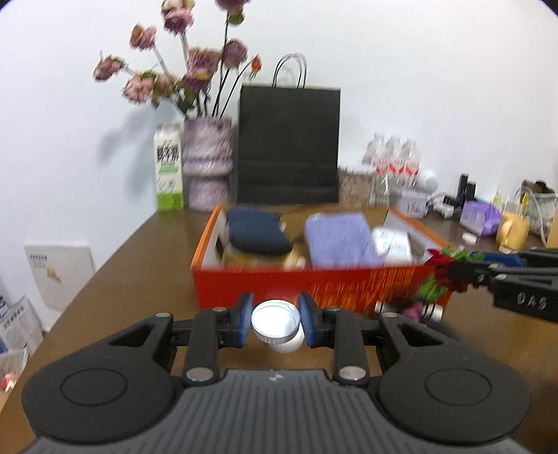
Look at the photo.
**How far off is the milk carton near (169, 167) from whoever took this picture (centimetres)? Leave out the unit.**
64.1

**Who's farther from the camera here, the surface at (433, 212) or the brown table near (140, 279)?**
surface at (433, 212)

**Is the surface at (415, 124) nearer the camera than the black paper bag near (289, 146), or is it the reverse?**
black paper bag near (289, 146)

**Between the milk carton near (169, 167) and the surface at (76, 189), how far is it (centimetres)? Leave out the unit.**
43.7

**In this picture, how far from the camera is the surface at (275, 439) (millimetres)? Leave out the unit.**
38

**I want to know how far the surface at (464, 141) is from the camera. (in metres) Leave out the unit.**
0.766

